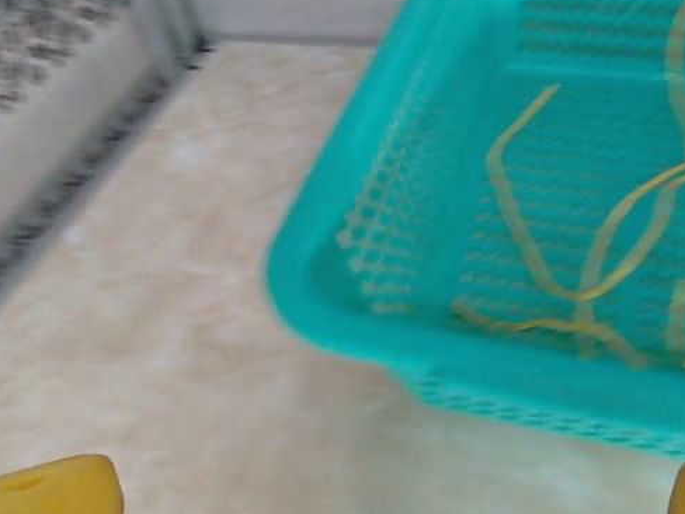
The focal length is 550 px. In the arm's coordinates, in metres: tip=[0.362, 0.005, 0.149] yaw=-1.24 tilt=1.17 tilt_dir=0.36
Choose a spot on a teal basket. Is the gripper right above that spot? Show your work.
Teal basket: at (395, 239)
Spot straight below the gripper: below the picture
Error right in the picture: about -0.004 m
Error up in the picture: about 0.141 m
Picture right, in the arm's axes = (cos(yaw), sin(yaw)) = (cos(-1.24), sin(-1.24)) = (0.325, -0.946)
Picture up, in the arm's axes = (-sin(yaw), cos(yaw)) = (0.946, 0.325)
Move = error right * picture right + error up * picture up = -0.004 * (0.325, -0.946) + 0.141 * (0.946, 0.325) = (0.132, 0.050) m
Target = tip + move = (0.362, 0.005) + (0.132, 0.050) = (0.494, 0.055) m
Length of the move = sqrt(0.132^2 + 0.050^2) = 0.141 m
Lined up (within 0.02 m)? 0.141 >= 0.02, so no
